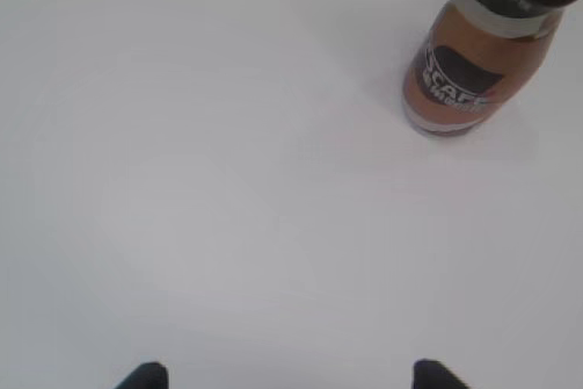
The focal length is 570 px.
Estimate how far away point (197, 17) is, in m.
0.354
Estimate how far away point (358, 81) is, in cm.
35.3
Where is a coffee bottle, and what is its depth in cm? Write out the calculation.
Location: (479, 65)
Edge pixels: (434, 22), (530, 79)
Apparent span = sqrt((530 - 434)**2 + (79 - 22)**2) = 112 px
True span ~ 5.3 cm
Depth = focal length * true span / apparent span = 570 * 5.3 / 112 = 27.0 cm
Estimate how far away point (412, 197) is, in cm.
34.4
